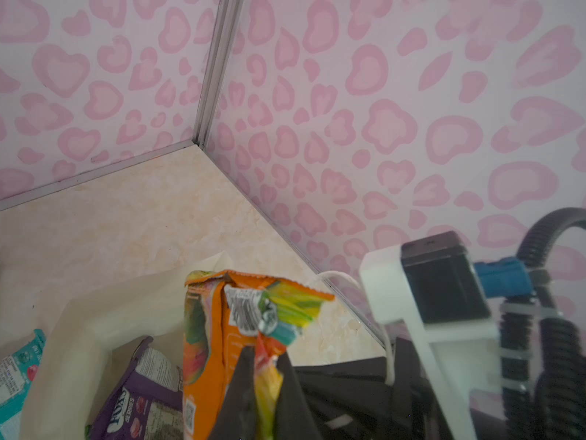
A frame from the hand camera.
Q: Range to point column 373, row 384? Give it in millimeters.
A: 154 millimeters.
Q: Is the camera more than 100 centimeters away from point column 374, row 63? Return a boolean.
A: False
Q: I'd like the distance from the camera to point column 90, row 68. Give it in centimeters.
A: 35.8 centimeters.
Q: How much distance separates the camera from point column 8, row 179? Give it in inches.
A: 14.1 inches.
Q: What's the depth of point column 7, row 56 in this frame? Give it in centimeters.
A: 27.3 centimeters.
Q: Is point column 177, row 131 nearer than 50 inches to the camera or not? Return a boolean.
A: True
